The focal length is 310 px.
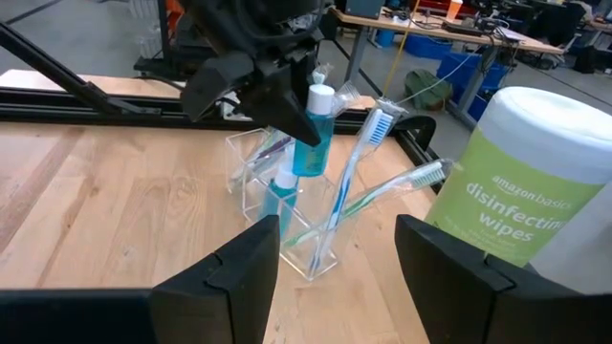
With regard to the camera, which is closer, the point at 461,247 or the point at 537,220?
the point at 461,247

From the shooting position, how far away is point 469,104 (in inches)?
113.50

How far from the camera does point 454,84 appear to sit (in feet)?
9.992

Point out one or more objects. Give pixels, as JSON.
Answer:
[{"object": "clear cup", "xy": [298, 235]}]

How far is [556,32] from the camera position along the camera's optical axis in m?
4.037

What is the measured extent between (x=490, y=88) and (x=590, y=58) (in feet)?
11.156

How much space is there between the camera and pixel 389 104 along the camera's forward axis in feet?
0.821

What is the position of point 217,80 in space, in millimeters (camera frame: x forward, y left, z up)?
(197, 57, 59)

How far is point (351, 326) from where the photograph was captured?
0.981ft

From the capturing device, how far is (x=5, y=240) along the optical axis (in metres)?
0.308

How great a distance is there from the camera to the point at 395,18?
2115mm

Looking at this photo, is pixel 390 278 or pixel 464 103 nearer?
pixel 390 278

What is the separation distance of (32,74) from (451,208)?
2.393ft

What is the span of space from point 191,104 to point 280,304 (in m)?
0.206

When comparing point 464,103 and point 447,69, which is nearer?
point 464,103

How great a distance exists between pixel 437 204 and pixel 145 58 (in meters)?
2.827

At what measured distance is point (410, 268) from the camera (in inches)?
3.66

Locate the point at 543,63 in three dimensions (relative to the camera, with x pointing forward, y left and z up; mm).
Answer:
(4735, -3663, 1709)
